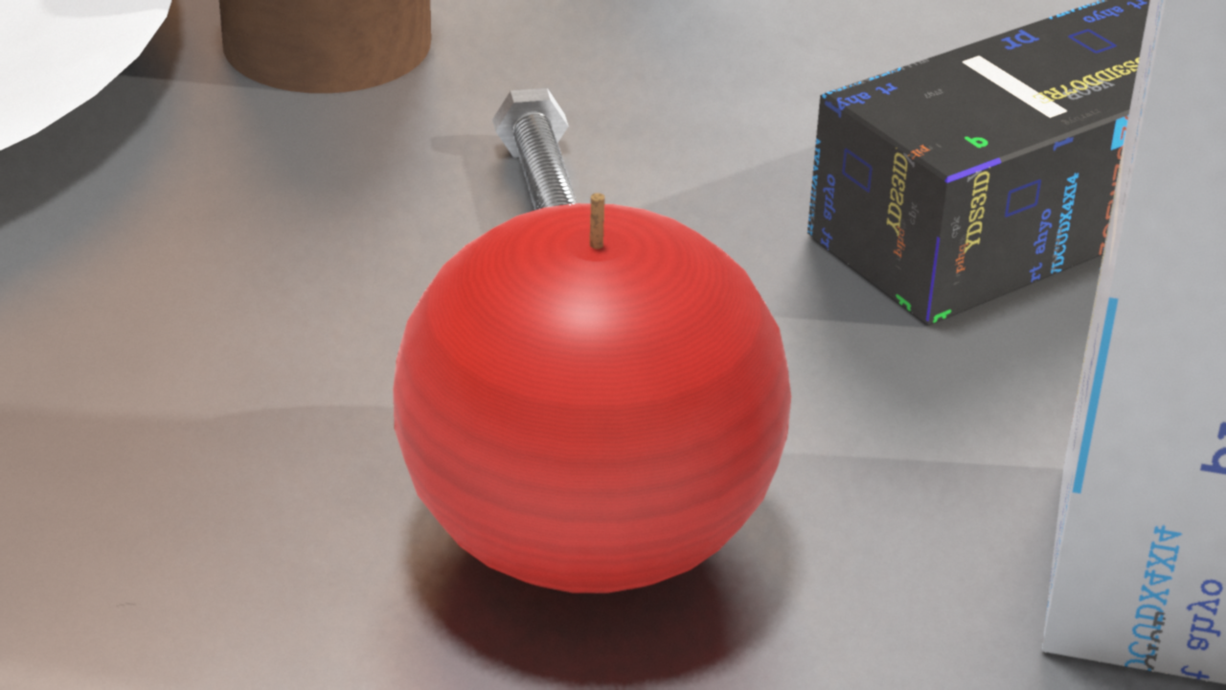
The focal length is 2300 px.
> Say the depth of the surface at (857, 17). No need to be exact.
It's about 63 cm away.
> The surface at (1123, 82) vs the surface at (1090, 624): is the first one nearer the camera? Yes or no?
no
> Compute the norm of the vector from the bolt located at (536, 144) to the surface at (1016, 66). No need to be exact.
Best guess: 11 cm.
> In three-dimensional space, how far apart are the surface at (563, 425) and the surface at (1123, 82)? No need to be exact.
Just about 19 cm.
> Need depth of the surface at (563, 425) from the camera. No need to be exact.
Around 39 cm.
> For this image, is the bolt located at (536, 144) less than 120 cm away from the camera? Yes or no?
yes
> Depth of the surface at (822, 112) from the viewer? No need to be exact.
Depth: 52 cm.
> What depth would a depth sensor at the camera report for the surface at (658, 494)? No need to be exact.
I'd say 40 cm.
